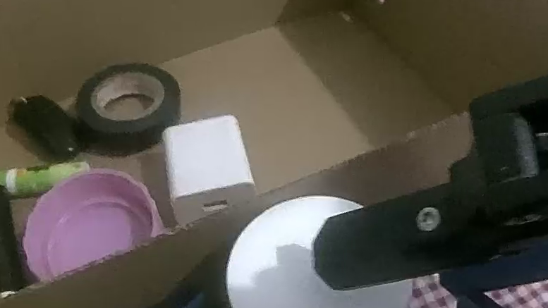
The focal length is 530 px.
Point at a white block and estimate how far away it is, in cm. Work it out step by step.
Pixel: (206, 163)
Endpoints: (166, 178), (247, 156)
Apparent size = √((247 - 166)² + (178 - 156)²) = 84 px
Actual size ≈ 4.0 cm
Depth = focal length × actual size / apparent size = 530 × 4.0 / 84 = 25.2 cm
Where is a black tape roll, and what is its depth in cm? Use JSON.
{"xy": [128, 107], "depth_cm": 30.3}
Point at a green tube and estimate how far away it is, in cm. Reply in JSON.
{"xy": [40, 178], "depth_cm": 25.3}
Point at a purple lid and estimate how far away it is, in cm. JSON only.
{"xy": [89, 228], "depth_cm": 24.5}
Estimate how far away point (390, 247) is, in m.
0.112
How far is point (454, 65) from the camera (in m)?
0.305
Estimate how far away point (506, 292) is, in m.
0.247
